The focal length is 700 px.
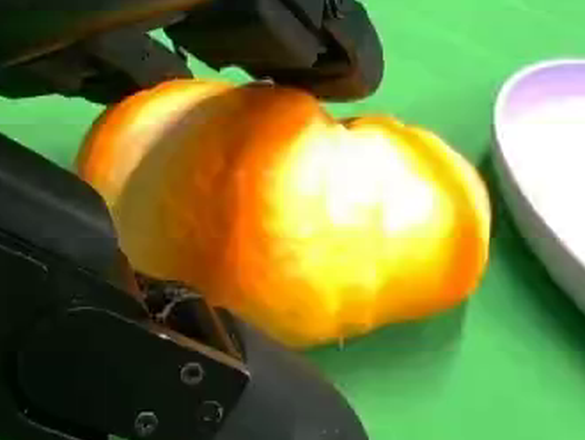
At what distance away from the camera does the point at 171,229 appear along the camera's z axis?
13.6 centimetres

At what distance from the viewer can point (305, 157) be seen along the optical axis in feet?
0.45

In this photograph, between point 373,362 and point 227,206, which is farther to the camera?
point 373,362

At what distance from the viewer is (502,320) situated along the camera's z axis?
196 millimetres

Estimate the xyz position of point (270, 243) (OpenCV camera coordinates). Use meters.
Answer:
(-0.004, 0.004, 0.131)

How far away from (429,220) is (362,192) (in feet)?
0.06

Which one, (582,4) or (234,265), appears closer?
(234,265)

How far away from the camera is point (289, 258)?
13.2cm

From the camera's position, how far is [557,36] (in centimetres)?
40.5

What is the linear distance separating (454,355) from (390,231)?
0.166ft

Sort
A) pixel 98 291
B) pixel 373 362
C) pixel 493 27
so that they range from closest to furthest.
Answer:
1. pixel 98 291
2. pixel 373 362
3. pixel 493 27

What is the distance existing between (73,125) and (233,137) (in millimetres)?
100

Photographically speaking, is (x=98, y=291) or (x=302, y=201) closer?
(x=98, y=291)

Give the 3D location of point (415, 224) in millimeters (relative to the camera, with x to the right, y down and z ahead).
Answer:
(26, 1, 151)

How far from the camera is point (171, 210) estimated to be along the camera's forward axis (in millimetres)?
137

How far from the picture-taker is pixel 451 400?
0.17 meters

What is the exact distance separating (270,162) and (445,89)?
196 mm

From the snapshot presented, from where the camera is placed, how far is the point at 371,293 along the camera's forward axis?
5.65 inches

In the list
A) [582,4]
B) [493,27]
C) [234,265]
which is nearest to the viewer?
[234,265]

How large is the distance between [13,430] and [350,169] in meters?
0.08

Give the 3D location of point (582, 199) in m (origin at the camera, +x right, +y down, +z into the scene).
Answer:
(0.101, -0.007, 0.252)

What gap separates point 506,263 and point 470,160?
6.4cm

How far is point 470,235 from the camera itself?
0.16 meters
